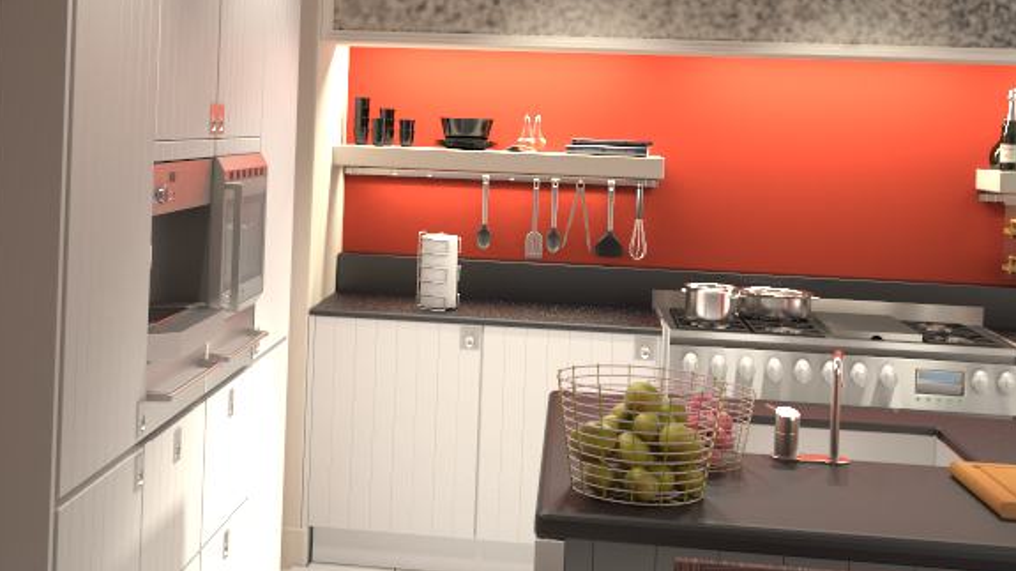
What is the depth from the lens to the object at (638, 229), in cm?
671.9
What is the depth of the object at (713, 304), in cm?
608.8
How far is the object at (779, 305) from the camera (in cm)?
636.1
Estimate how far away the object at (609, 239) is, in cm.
675.7
